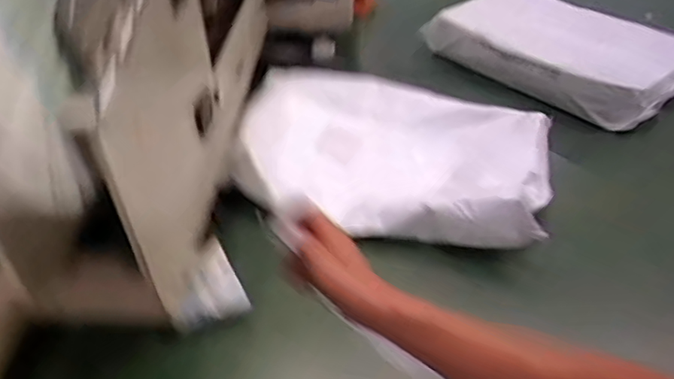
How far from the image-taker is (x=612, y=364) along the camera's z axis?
1.603 feet

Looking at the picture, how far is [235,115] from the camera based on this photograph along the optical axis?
1.365m

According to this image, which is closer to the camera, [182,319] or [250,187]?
[182,319]

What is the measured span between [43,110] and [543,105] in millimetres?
1623

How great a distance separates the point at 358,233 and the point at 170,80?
52.6 centimetres

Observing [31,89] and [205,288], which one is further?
[205,288]

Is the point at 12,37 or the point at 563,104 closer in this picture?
the point at 12,37

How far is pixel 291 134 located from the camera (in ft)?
4.627

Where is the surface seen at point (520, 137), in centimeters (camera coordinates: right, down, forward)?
(47.2, -13.4, 140.2)

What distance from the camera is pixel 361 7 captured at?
220.1cm

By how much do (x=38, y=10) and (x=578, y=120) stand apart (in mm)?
1575

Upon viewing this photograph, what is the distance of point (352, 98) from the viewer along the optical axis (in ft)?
4.865

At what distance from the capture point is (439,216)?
3.816 feet

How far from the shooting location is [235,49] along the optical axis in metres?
1.383

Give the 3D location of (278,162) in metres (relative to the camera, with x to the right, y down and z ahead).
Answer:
(-0.139, -0.064, 1.307)

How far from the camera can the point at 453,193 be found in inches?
54.23

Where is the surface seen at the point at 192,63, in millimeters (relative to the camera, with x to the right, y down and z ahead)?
(-265, -231, 1000)

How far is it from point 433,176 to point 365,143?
19.9cm

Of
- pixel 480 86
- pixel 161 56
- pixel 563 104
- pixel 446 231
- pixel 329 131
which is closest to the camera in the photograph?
pixel 161 56

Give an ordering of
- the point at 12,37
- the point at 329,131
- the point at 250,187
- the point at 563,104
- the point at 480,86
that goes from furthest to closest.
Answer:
1. the point at 480,86
2. the point at 563,104
3. the point at 329,131
4. the point at 250,187
5. the point at 12,37

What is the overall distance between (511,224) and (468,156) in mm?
315

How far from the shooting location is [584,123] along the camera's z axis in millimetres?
1699

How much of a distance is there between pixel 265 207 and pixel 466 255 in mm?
474
